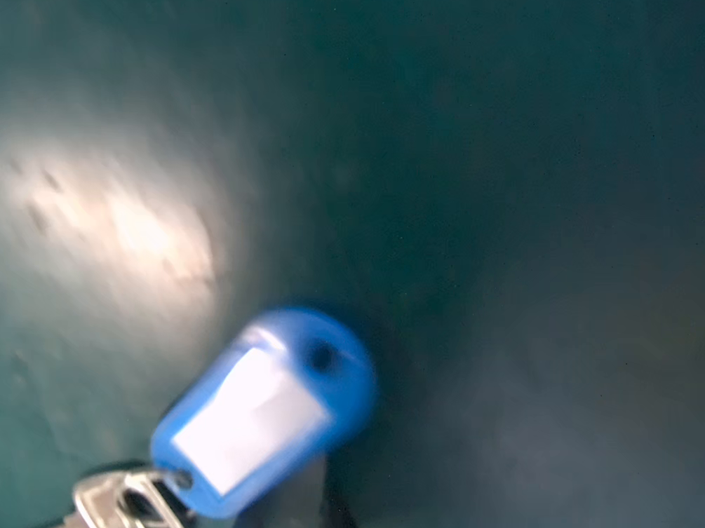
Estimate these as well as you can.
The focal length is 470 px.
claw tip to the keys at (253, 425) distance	29 millimetres
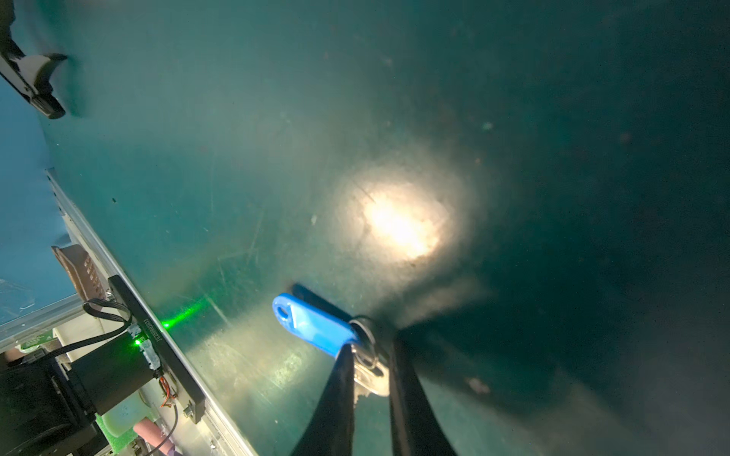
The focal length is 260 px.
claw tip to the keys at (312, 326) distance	28 millimetres
